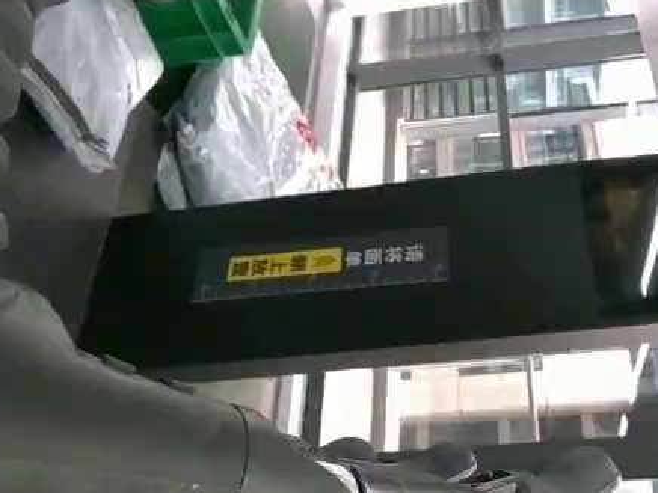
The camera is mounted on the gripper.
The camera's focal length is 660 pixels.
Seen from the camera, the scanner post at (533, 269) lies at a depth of 454 millimetres.
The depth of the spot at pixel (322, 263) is 512 millimetres.
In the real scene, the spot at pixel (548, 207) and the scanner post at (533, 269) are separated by 54 millimetres, point to point.
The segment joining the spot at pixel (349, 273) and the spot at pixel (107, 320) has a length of 195 millimetres.
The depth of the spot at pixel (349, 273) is 501 millimetres.
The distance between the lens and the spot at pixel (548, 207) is 476 millimetres.
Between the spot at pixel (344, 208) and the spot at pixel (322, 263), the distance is 51 millimetres.
